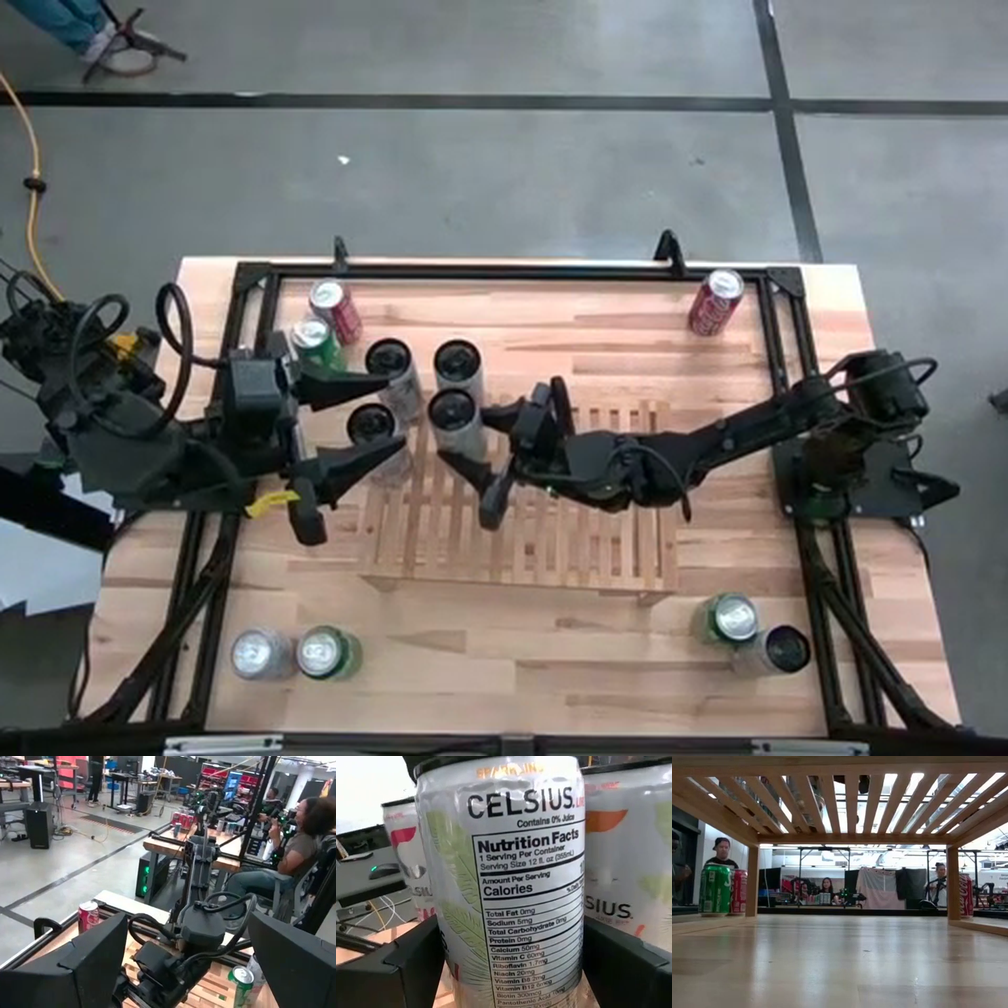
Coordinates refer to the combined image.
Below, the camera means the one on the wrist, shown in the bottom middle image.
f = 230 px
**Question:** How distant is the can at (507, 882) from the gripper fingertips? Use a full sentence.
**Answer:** The can at (507, 882) is located 50 mm from the end effector's fingertips.

